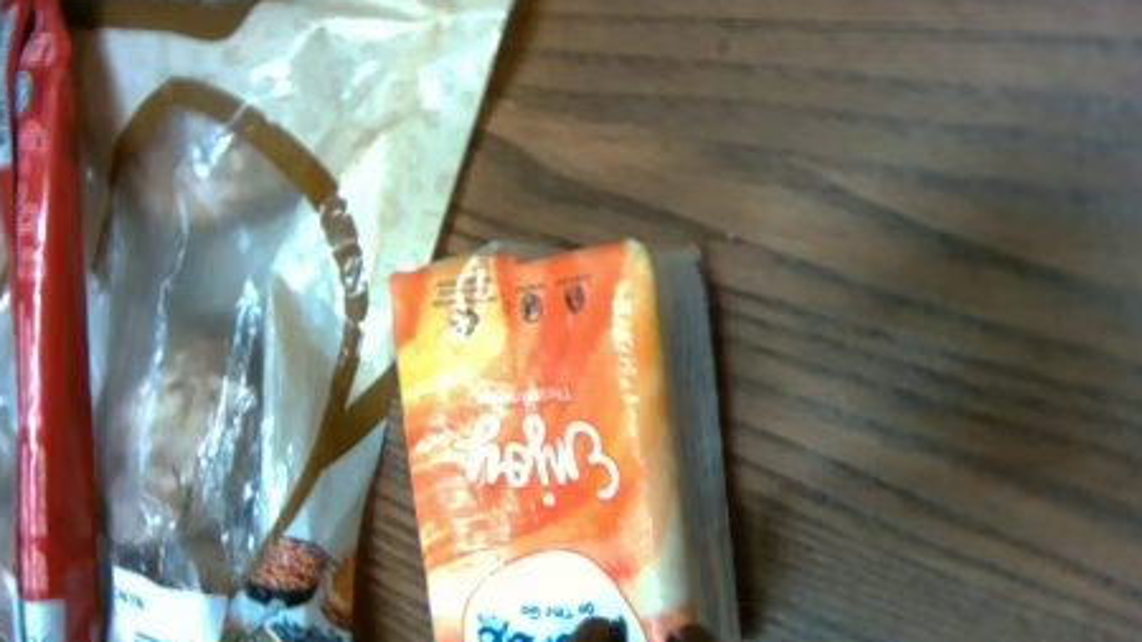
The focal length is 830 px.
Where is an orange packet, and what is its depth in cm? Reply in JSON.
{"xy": [554, 343], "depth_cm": 12.3}
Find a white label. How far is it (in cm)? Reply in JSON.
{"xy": [166, 620], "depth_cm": 15.8}
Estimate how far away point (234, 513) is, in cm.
15.9
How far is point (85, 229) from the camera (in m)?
0.157
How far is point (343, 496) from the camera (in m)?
0.168
